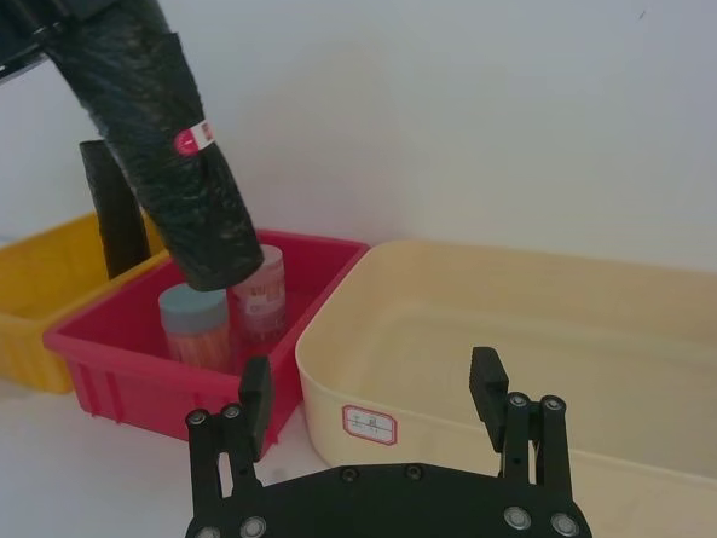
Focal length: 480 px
Q: Depth to pixel (671, 48), please. Use cm. No need to be exact.
A: Approximately 35 cm.
Q: in the picture how much farther away pixel (272, 214) is than the bag seen at (165, 133)
Use cm. No need to be exact.
A: It's 33 cm deeper.
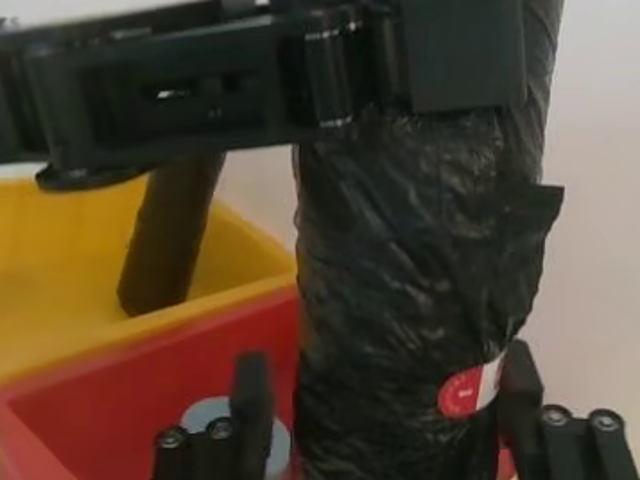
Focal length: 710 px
Q: Depth to the bag seen at (413, 240), please. Use cm. No need to be exact.
A: Approximately 12 cm.
Q: in the picture how much farther away pixel (603, 120) is than pixel (325, 81)
Use cm. No need to be exact.
A: It's 26 cm deeper.
